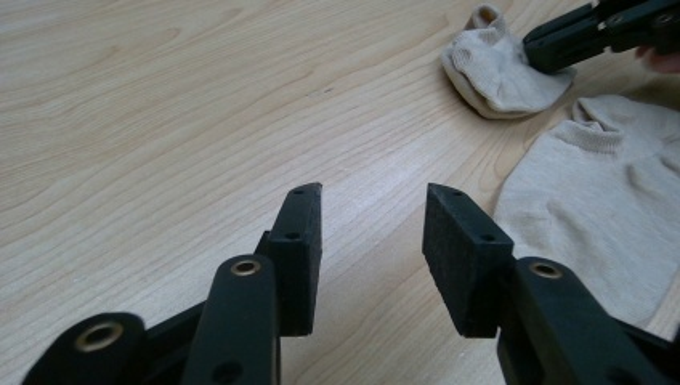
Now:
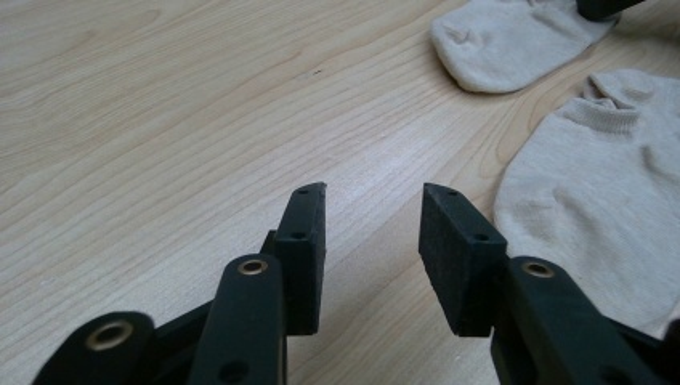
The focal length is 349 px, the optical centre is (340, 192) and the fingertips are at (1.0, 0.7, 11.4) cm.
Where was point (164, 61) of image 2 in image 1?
[185, 76]
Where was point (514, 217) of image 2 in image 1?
[511, 227]
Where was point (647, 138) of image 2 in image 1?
[630, 158]
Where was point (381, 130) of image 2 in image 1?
[389, 145]
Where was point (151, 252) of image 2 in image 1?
[176, 254]
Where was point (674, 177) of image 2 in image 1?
[655, 194]
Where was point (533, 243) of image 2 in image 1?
[528, 251]
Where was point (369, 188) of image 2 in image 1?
[378, 198]
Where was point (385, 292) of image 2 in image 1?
[394, 294]
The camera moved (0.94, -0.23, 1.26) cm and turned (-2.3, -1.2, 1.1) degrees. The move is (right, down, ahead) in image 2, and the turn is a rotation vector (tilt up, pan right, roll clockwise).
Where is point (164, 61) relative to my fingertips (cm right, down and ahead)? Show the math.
Match in image 1: (185, 76)
Lens distortion: small
Corrected for the turn = (185, 76) rotated by (2.3, 1.2, -1.1) degrees = (189, 64)
Disparity in x = 189 - 164 = 25 px
Pixels from centre = 189 - 340 = -151 px
Depth = (focal length × move right - pixels from centre × move ahead) / disparity = (349 × 0.94 - (-151) × 1.26) / 25 = (328.06 - (-190.26)) / 25 = 518.32 / 25 = 20.7 cm
Right of the camera = (x - centre x) × depth / focal length = (164 - 340) × 20.7 / 349 = -10.4 cm
Down from the camera = (y - centre y) × depth / focal length = (61 - 192) × 20.7 / 349 = -7.8 cm
Offset = (right, down, depth) - fingertips = (-10.4, -7.8, 20.7) - (1.0, 0.7, 11.4) = (-11.4, -8.5, 9.3) cm
Between the fingers? no
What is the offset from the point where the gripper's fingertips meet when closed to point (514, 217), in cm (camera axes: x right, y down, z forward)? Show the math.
Match in image 1: (511, 227)
Lens distortion: small
Corrected for the turn = (511, 227) rotated by (2.3, 1.2, -1.1) degrees = (520, 210)
Disparity in y = 210 - 217 = -7 px, too small to triangulate
Depth by eye ≈ 15.7 cm
Right of the camera = (x - centre x) × depth / focal length = (514 - 340) × 15.7 / 349 = 7.8 cm
Down from the camera = (y - centre y) × depth / focal length = (217 - 192) × 15.7 / 349 = 1.1 cm
Offset = (right, down, depth) - fingertips = (7.8, 1.1, 15.7) - (1.0, 0.7, 11.4) = (6.8, 0.4, 4.3) cm
Between the fingers? no
